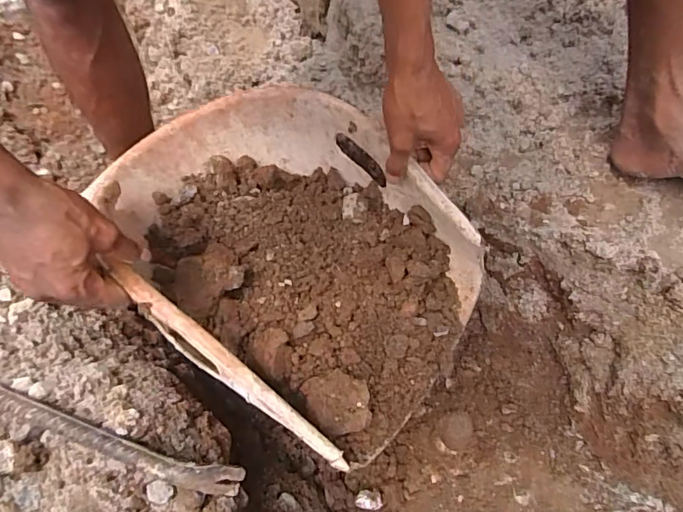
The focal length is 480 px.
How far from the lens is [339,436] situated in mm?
439

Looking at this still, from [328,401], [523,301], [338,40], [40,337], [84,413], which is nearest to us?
[328,401]

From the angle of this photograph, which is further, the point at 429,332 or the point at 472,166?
the point at 472,166

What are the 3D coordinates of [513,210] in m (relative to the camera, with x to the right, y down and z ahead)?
(0.228, -0.060, 0.621)

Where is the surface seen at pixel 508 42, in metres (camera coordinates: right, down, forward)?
(0.230, -0.289, 0.657)

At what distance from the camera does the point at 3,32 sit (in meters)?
1.184

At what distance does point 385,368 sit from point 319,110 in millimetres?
305

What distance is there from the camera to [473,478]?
0.618 m

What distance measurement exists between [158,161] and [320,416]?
0.381 metres

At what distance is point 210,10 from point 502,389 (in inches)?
38.74

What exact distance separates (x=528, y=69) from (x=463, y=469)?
0.550m

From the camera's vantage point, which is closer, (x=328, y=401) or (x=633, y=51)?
(x=328, y=401)

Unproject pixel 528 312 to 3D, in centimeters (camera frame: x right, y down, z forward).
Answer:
(26.1, 7.9, 64.1)

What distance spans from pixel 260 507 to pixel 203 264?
0.273m

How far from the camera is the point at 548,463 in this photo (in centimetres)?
61.2

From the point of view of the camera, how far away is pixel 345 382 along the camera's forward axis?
1.459 ft

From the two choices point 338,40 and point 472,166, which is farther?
point 338,40

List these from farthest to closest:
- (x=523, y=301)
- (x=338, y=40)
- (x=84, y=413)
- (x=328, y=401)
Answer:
(x=338, y=40)
(x=523, y=301)
(x=84, y=413)
(x=328, y=401)

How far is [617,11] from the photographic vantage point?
1.902 feet

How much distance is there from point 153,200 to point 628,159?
1.901 feet

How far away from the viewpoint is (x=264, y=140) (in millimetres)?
634

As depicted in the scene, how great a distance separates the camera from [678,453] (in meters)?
0.518

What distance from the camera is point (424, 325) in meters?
0.520
